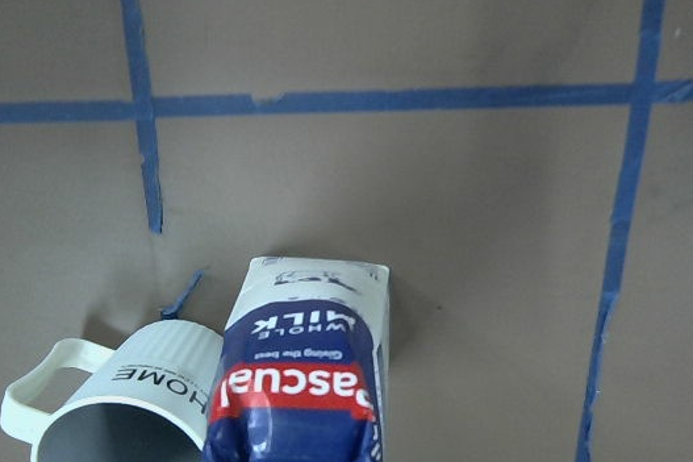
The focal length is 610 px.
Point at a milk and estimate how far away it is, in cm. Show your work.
Location: (301, 392)
Edges: (203, 438), (383, 452)
Size in the image = √((383 - 203)² + (452 - 438)²) = 181 px
True size ≈ 5.0 cm
Depth = focal length × true size / size in the image = 610 × 5.0 / 181 = 16.9 cm
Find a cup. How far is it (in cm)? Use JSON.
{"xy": [121, 457], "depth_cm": 32.8}
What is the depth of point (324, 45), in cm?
29.1
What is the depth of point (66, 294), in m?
0.342
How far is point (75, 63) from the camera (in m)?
0.297
